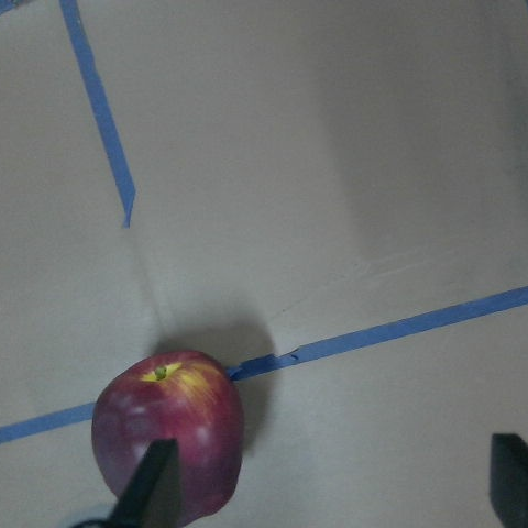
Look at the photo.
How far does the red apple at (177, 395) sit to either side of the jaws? 6.7 cm to the left
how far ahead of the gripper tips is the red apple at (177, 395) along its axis 8.1 cm
